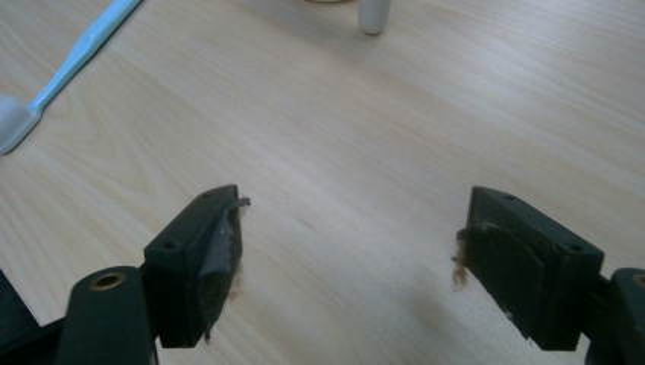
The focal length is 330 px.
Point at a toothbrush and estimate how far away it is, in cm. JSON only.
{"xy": [69, 64], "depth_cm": 20.5}
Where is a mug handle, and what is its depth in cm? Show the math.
Pixel: (373, 15)
Endpoints: (358, 17), (387, 17)
Apparent span = 387 − 358 = 29 px
Actual span ≈ 1.7 cm
Depth = focal length × actual span / apparent span = 330 × 1.7 / 29 = 19.3 cm
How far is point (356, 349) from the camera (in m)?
0.118
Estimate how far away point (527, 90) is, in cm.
16.4
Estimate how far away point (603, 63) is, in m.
0.167
